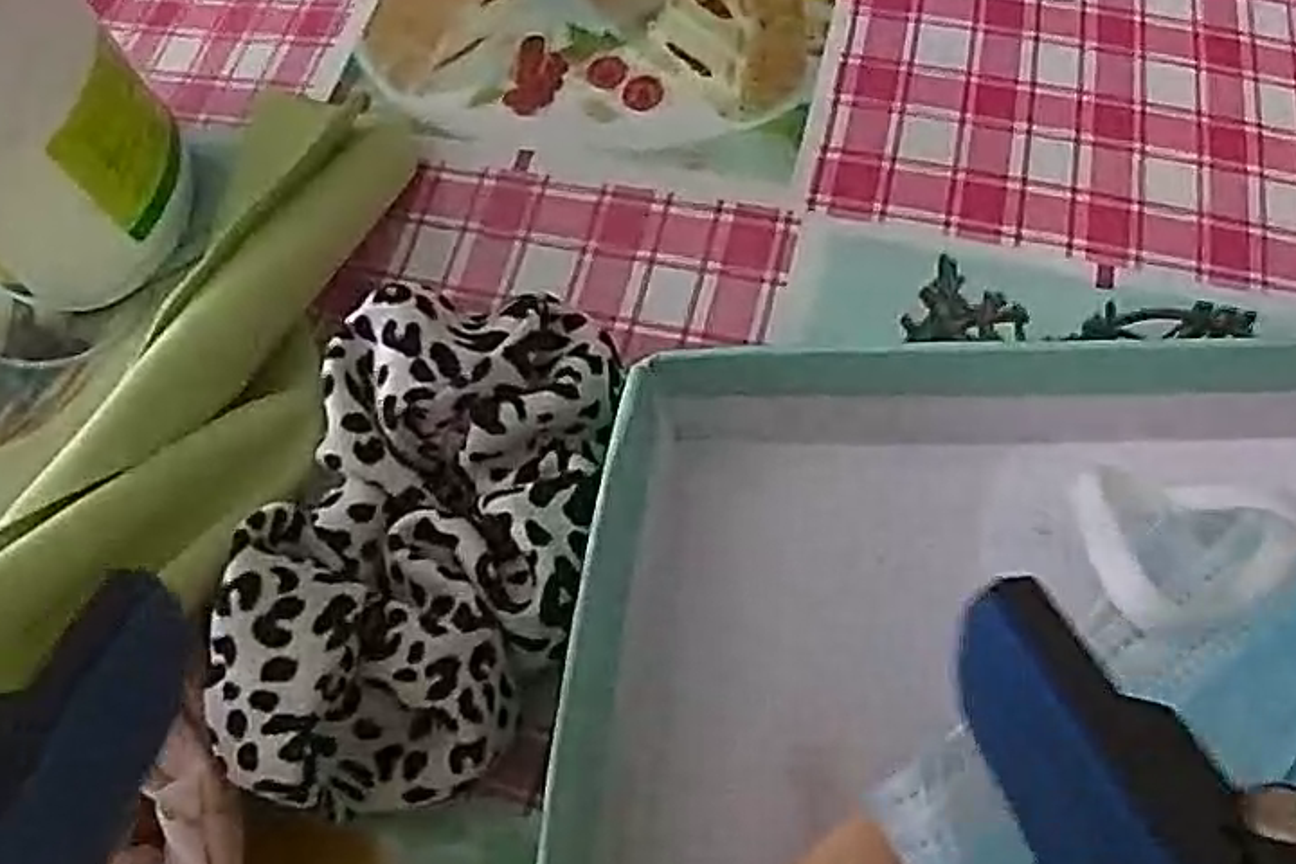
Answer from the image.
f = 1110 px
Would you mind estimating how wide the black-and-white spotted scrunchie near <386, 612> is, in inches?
roughly 1.9 inches

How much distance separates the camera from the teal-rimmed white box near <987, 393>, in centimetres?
roughly 17.0 centimetres

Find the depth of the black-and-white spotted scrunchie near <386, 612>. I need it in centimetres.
roughly 15.8 centimetres

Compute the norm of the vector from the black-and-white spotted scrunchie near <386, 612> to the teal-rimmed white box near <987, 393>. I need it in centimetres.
roughly 10.1 centimetres

